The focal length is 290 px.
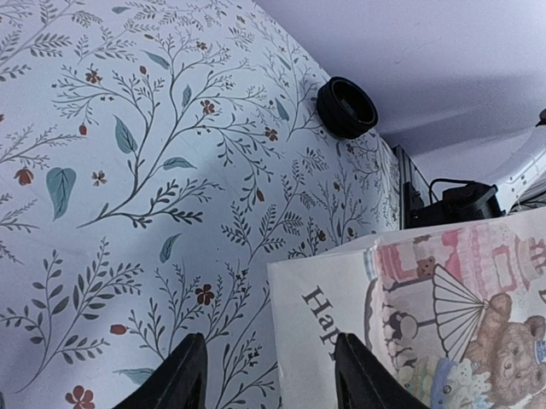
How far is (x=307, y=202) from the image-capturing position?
0.293m

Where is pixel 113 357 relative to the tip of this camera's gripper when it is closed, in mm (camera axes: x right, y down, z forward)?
(-86, 34, 34)

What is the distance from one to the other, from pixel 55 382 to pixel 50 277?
0.187ft

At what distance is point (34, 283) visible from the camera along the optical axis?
114mm

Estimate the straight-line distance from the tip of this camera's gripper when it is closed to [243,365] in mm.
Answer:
105

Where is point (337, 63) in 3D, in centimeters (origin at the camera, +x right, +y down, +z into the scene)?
(12.7, -26.0, 50.2)

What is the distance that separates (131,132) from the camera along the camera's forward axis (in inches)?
7.49

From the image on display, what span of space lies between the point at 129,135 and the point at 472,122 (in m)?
0.638

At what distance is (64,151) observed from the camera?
0.151 meters

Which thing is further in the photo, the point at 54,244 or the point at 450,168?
the point at 450,168

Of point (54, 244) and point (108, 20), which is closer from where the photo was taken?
point (54, 244)

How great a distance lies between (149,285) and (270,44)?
1.210 ft

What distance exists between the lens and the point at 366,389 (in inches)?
2.41

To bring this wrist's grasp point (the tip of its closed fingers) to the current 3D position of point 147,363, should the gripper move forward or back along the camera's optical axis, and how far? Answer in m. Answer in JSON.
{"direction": "forward", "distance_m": 0.045}

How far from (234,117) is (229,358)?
0.684ft

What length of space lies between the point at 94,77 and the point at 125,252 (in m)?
0.137

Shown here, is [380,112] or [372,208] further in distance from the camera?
[380,112]

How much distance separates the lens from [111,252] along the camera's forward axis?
5.97 inches

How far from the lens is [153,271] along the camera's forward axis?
16.5 cm

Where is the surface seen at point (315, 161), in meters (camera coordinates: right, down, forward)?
(0.052, -0.045, 0.332)

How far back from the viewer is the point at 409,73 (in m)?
0.481

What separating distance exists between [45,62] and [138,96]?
83mm

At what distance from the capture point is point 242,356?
0.590 ft

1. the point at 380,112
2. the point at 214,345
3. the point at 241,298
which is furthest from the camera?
the point at 380,112

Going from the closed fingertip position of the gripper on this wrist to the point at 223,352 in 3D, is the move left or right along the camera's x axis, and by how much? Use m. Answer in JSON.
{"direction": "left", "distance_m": 0.031}

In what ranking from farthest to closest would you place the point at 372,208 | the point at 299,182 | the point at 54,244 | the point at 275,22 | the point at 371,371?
1. the point at 275,22
2. the point at 372,208
3. the point at 299,182
4. the point at 54,244
5. the point at 371,371

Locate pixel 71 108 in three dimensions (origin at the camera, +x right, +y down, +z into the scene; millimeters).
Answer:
(-138, -63, 162)
